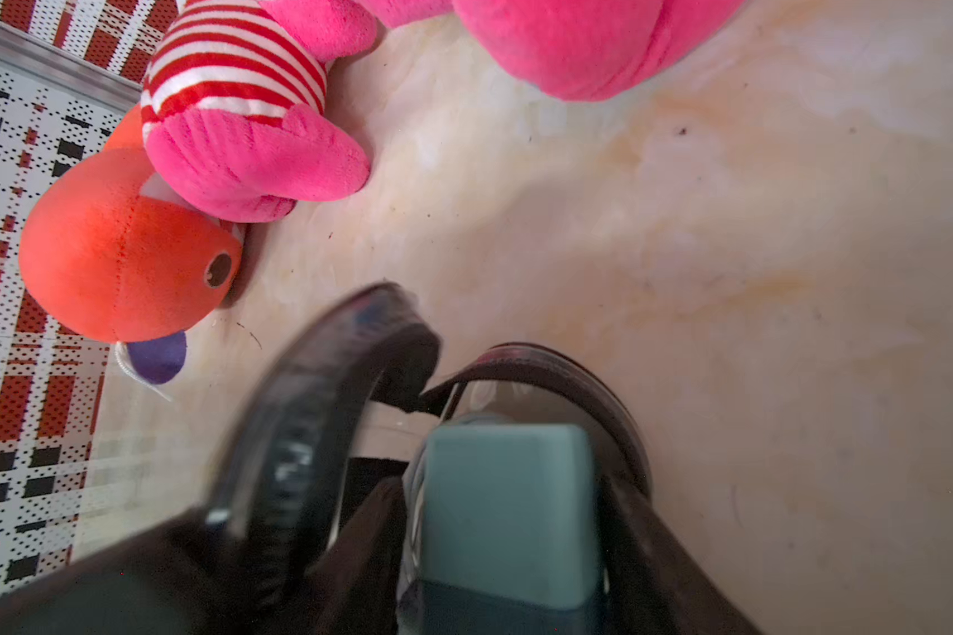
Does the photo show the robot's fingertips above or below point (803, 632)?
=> above
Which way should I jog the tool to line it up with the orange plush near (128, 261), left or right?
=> left
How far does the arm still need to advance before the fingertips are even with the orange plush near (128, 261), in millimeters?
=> 119 millimeters
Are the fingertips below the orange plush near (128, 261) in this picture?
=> yes
